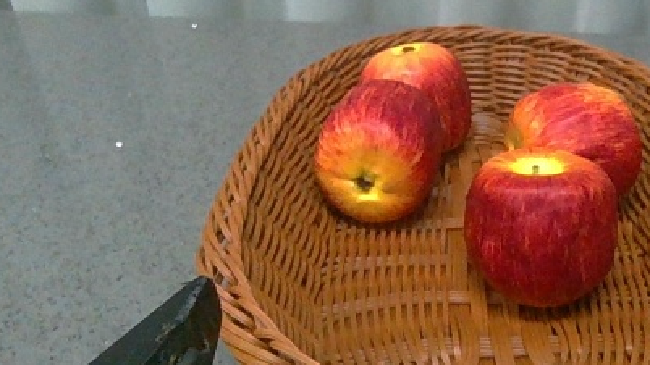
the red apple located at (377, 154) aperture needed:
6.3 centimeters
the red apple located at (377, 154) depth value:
31.6 centimeters
